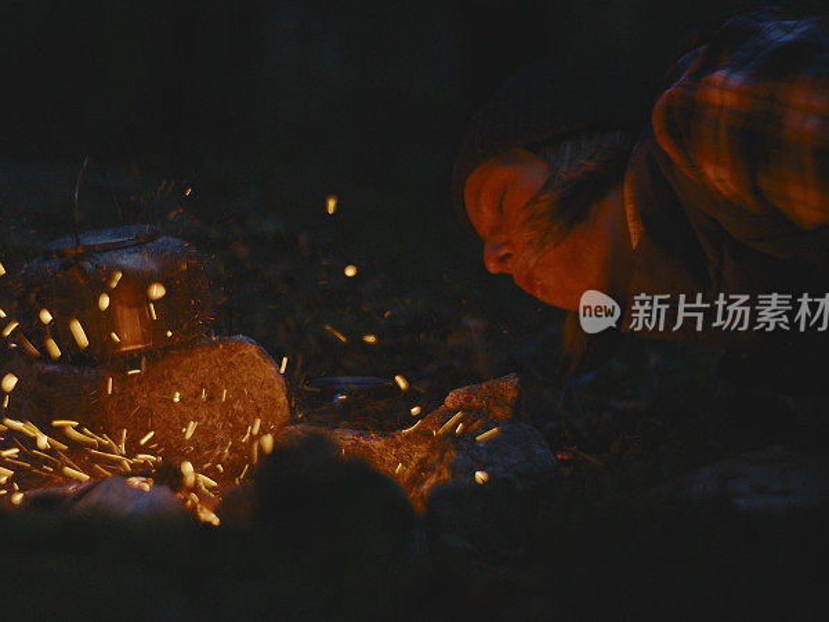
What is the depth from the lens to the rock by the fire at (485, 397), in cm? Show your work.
Opposite edges: (441, 407), (520, 385)
Physical size parallel to the image plane ~ 40.6 cm
Size in pixels = sqrt((520 - 441)**2 + (407 - 385)**2) = 82 px
Focal length ~ 690 px
Distance from the camera = focal length * physical size / size in pixels = 690 * 40.6 / 82 = 341.6 cm
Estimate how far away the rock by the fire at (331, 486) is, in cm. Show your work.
Opposite edges: (230, 491), (410, 554)
Physical size parallel to the image plane ~ 31.2 cm
Size in pixels = sqrt((410 - 230)**2 + (554 - 491)**2) = 191 px
Distance from the camera = focal length * physical size / size in pixels = 690 * 31.2 / 191 = 112.7 cm
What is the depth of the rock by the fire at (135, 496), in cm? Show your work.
Opposite edges: (73, 502), (185, 509)
Physical size parallel to the image plane ~ 33.8 cm
Size in pixels = sqrt((185 - 73)**2 + (509 - 502)**2) = 112 px
Distance from the camera = focal length * physical size / size in pixels = 690 * 33.8 / 112 = 208.2 cm
